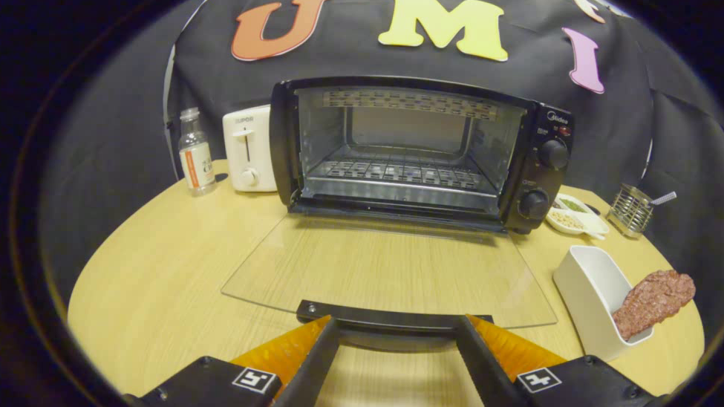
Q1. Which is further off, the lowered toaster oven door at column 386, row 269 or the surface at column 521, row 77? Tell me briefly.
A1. The surface at column 521, row 77 is further away.

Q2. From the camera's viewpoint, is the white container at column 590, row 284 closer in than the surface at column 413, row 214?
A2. yes

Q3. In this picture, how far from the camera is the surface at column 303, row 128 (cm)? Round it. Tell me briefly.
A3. Around 28 centimeters.

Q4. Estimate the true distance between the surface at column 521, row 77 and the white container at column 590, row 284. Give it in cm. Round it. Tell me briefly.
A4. My estimate is 65 centimeters.

